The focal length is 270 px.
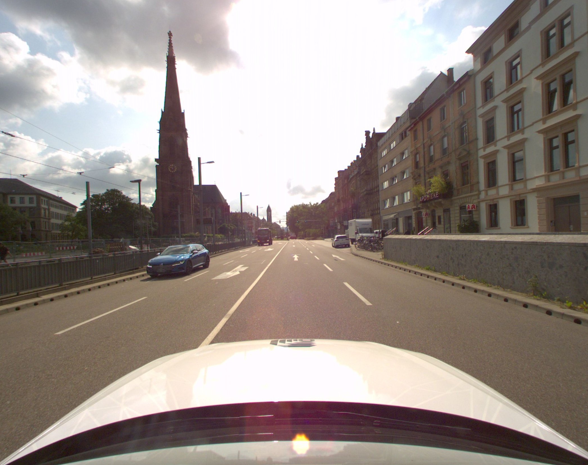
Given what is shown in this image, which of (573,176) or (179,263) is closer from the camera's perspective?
(179,263)

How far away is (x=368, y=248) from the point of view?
79.9ft

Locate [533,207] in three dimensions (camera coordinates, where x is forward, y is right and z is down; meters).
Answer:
(18.81, 16.10, -1.64)

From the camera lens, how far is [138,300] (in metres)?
7.56

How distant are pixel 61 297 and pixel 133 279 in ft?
12.8

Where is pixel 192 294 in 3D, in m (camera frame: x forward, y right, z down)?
(8.08, -3.06, 1.83)

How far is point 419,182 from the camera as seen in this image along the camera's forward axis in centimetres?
3489

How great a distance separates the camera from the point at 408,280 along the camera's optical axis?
9.34m

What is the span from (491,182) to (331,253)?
1423 cm

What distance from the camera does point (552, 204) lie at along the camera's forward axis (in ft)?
60.9

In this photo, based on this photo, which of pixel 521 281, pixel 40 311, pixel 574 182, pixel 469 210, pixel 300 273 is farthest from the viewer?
pixel 469 210

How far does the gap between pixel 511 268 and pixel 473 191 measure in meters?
21.6

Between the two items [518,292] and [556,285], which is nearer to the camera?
[556,285]

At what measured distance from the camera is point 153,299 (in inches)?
302

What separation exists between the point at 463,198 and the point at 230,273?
78.5 ft

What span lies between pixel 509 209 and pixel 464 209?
13.4 ft

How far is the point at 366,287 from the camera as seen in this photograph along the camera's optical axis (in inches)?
327

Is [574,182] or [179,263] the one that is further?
[574,182]

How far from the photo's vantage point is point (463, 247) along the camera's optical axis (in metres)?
8.61

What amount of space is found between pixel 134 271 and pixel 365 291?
1142 centimetres

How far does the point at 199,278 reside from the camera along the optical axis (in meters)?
11.4

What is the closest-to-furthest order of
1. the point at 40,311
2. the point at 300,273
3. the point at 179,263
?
the point at 40,311 < the point at 300,273 < the point at 179,263

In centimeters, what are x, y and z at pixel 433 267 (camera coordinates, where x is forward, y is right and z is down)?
(1050, 527, 132)
